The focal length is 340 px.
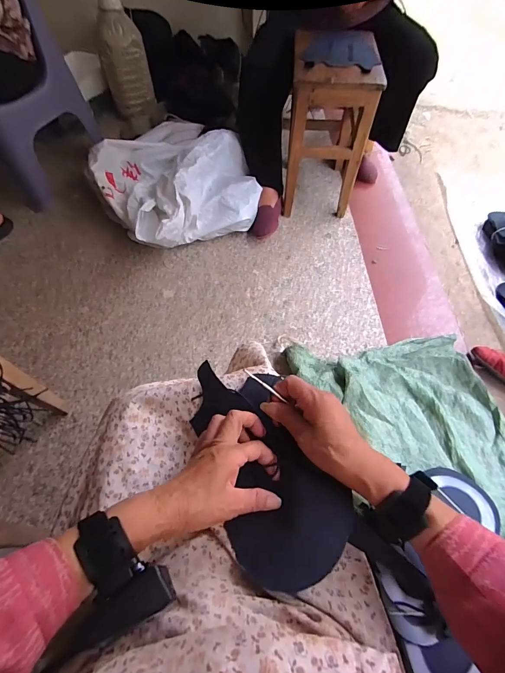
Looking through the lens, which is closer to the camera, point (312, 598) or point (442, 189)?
point (312, 598)

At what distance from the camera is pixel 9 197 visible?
116.0 cm

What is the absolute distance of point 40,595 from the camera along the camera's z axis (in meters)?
0.236

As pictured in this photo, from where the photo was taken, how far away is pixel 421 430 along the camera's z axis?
80.0cm

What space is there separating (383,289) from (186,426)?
843 millimetres

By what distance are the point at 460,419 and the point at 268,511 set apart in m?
0.693

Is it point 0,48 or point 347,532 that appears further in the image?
point 0,48

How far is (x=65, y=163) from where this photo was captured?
4.386 ft

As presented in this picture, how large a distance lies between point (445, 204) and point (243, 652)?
4.807ft

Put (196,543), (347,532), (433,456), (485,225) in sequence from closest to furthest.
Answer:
(347,532) → (196,543) → (433,456) → (485,225)

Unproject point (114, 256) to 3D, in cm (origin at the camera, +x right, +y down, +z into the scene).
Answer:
(-44.6, -26.0, 108.8)

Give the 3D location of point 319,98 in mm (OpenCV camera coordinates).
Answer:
(174, -620, 876)

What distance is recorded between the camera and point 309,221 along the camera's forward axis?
1176 mm

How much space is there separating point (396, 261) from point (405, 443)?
570 millimetres

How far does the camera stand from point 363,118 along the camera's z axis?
2.983 feet

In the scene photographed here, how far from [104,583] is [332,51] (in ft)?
3.951

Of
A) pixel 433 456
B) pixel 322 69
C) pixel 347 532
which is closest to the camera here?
pixel 347 532

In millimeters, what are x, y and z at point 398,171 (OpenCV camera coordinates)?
(589, -665, 1357)

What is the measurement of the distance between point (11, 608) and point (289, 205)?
1146 mm

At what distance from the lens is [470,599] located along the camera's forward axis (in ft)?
0.875

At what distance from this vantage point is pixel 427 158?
4.681 ft

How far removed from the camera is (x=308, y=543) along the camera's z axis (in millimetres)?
319

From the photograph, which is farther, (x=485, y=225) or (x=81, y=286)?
(x=485, y=225)
